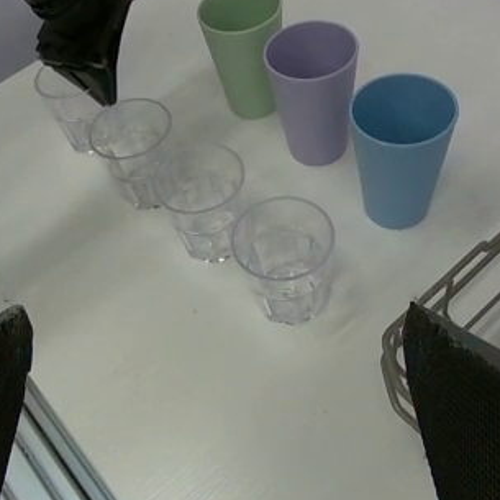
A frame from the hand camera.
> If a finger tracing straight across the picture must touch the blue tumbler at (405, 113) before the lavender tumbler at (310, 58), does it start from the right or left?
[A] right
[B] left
A
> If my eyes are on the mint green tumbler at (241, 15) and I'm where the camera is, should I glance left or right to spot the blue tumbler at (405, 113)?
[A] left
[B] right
B
